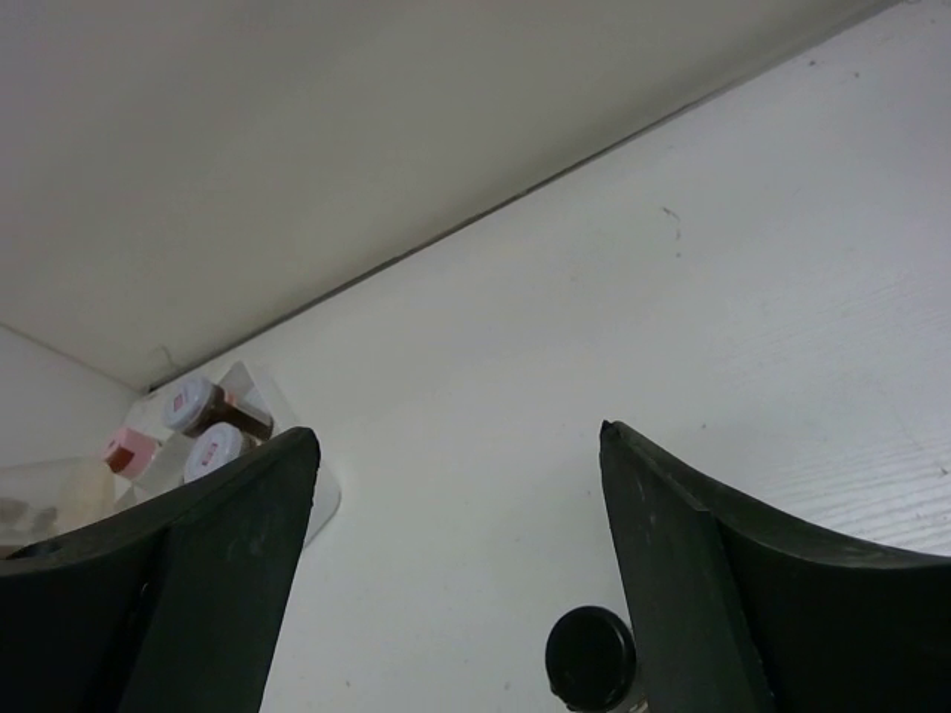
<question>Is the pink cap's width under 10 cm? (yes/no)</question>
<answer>yes</answer>
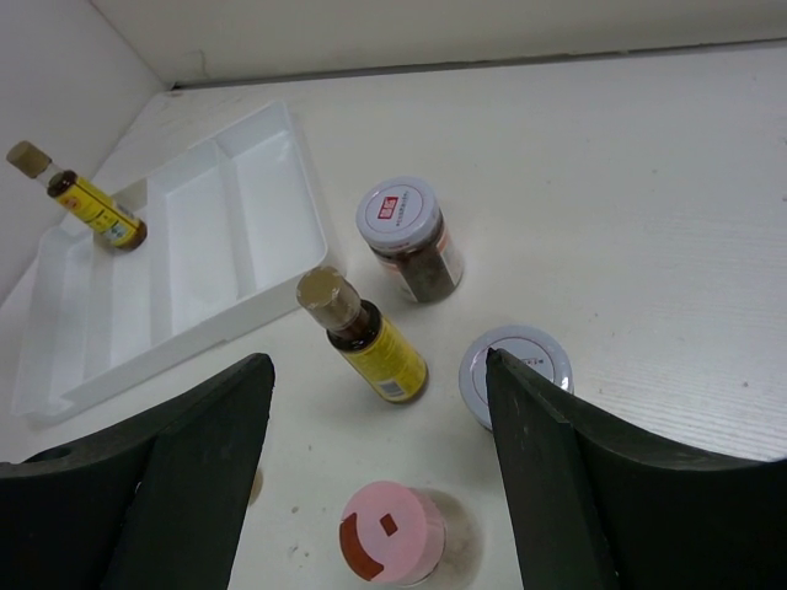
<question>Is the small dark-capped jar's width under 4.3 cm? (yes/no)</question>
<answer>no</answer>
